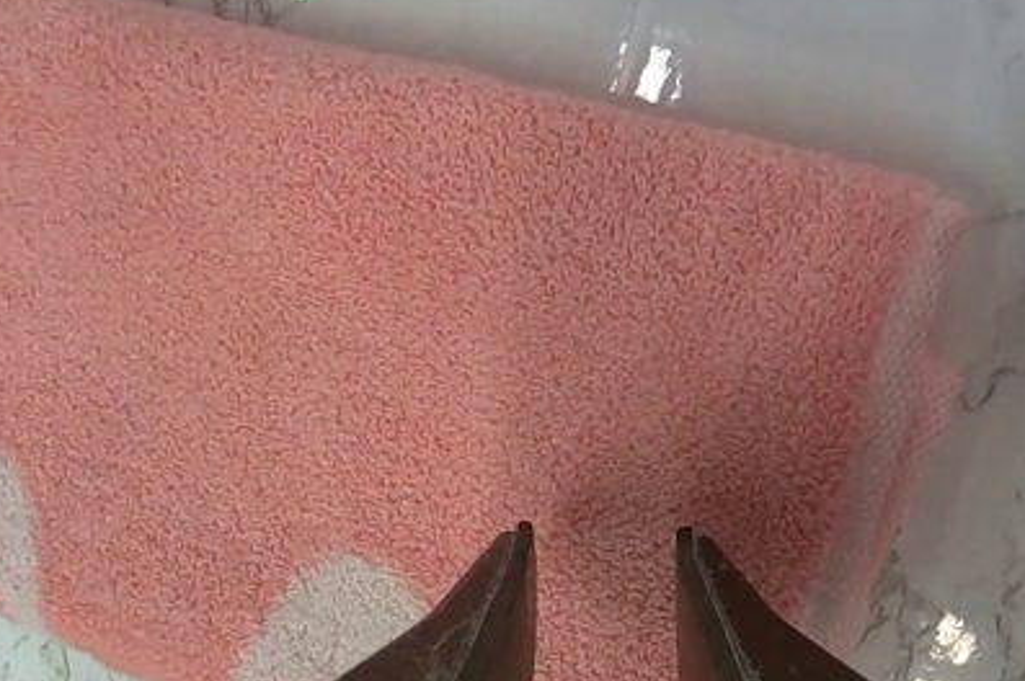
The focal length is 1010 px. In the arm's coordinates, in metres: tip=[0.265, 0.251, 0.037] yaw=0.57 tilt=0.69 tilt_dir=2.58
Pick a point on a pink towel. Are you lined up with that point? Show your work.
Pink towel: at (243, 318)
Going straight down, the gripper lands at: (618, 540)
Error right in the image ≈ -0.065 m
Error up in the image ≈ 0.032 m
Image right, in the arm's axes = (cos(yaw), sin(yaw)) = (cos(0.57), sin(0.57)) = (0.842, 0.540)
Image up, in the arm's axes = (-sin(yaw), cos(yaw)) = (-0.540, 0.842)
Move = error right × image right + error up × image up = -0.065 × (0.842, 0.540) + 0.032 × (-0.540, 0.842) = (-0.072, -0.008) m
New position = tip + move = (0.265, 0.251) + (-0.072, -0.008) = (0.193, 0.243) m
Distance to move = √((-0.072)² + (-0.008)²) = 0.072 m
Lined up (within 0.02 m)? 0.072 ≥ 0.02, so no
